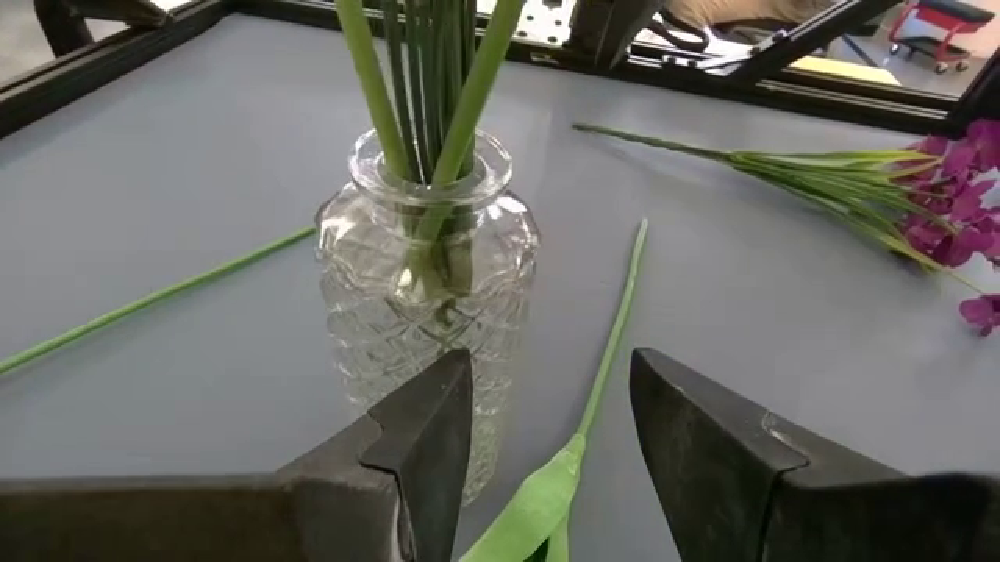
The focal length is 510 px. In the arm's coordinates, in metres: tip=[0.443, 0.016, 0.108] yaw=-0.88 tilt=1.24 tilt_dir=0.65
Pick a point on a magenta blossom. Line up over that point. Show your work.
Magenta blossom: pixel (974, 313)
Spot straight below the gripper: (508, 533)
Gap right in the picture ≈ 0.268 m
Gap up in the picture ≈ 0.139 m
Picture right, in the arm's axes = (cos(yaw), sin(yaw)) = (cos(-0.88), sin(-0.88)) = (0.637, -0.771)
Picture up, in the arm's axes = (-sin(yaw), cos(yaw)) = (0.771, 0.637)
Move = gap right × picture right + gap up × picture up = 0.268 × (0.637, -0.771) + 0.139 × (0.771, 0.637) = (0.278, -0.118) m
New position = tip + move = (0.443, 0.016) + (0.278, -0.118) = (0.721, -0.102) m
Distance to move = √(0.278² + (-0.118)²) = 0.302 m
Lined up already (within 0.02 m)? 0.302 ≥ 0.02, so no
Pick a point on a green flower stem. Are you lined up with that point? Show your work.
Green flower stem: pixel (258, 255)
Spot straight below the gripper: (508, 533)
Gap right in the picture ≈ -0.132 m
Gap up in the picture ≈ 0.144 m
Picture right, in the arm's axes = (cos(yaw), sin(yaw)) = (cos(-0.88), sin(-0.88)) = (0.637, -0.771)
Picture up, in the arm's axes = (-sin(yaw), cos(yaw)) = (0.771, 0.637)
Move = gap right × picture right + gap up × picture up = -0.132 × (0.637, -0.771) + 0.144 × (0.771, 0.637) = (0.027, 0.194) m
New position = tip + move = (0.443, 0.016) + (0.027, 0.194) = (0.470, 0.210) m
Distance to move = √(0.027² + 0.194²) = 0.196 m
Lined up (within 0.02 m)? 0.196 ≥ 0.02, so no
